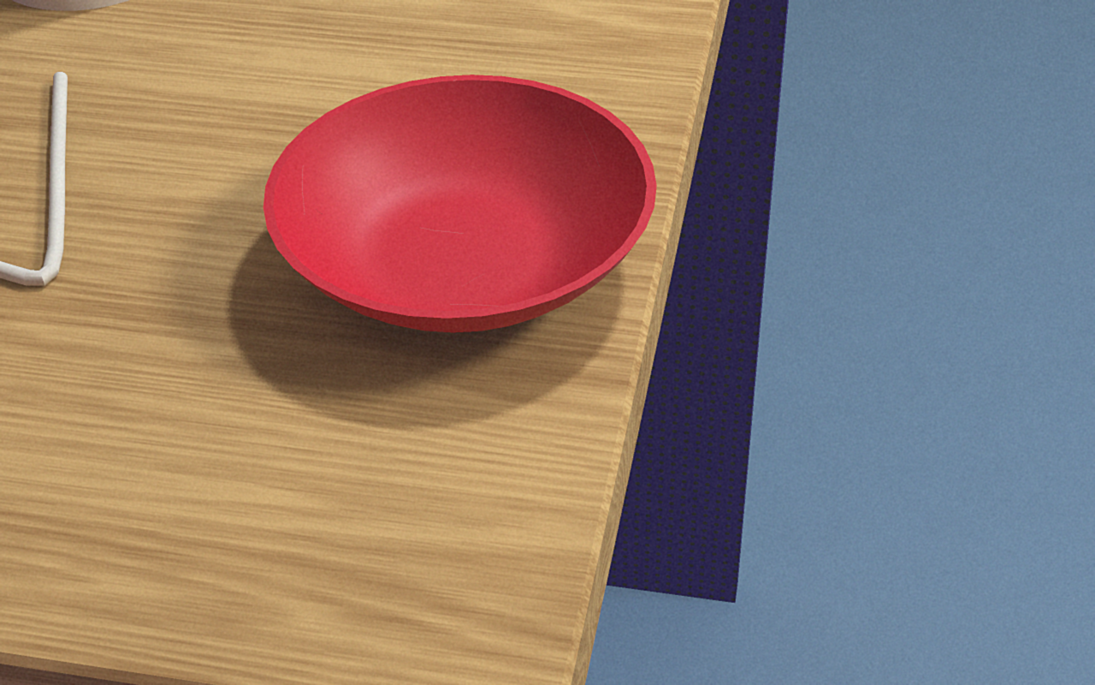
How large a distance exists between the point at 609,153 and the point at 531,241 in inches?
1.46

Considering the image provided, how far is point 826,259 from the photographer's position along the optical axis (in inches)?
70.49

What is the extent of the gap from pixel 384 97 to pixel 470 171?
0.036 meters

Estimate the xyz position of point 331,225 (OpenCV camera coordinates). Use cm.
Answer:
(-6.7, -3.6, 51.6)

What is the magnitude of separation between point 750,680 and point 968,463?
330mm

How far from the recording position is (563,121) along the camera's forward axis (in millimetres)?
534

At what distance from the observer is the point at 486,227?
0.524 metres

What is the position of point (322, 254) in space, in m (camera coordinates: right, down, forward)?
(-0.068, -0.026, 0.503)

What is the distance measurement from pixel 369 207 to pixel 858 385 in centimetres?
118.2

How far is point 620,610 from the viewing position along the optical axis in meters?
1.455

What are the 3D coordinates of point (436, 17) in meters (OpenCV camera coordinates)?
(-0.041, -0.121, 0.621)

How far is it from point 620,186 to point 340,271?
3.53 inches

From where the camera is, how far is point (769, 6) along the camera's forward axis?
1051mm

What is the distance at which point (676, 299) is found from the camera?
1232 millimetres

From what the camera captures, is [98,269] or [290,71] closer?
[98,269]

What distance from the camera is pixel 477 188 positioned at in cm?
53.8

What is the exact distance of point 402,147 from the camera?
53.9 cm

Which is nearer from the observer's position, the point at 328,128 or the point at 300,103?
the point at 328,128

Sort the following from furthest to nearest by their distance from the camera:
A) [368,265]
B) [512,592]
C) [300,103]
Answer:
[300,103], [368,265], [512,592]

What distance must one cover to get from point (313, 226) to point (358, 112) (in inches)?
1.79

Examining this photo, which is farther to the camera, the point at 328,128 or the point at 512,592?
the point at 328,128

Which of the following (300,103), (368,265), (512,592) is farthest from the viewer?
(300,103)

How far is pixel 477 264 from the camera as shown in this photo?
51.1cm
